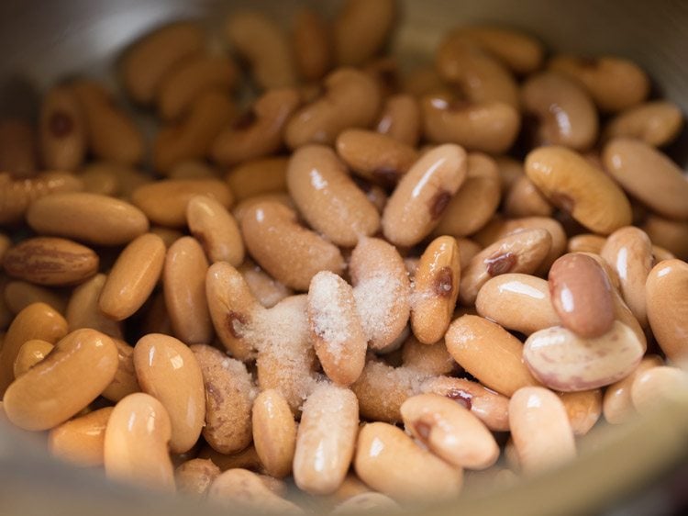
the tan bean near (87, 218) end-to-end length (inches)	0.6
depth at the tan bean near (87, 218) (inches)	6.2
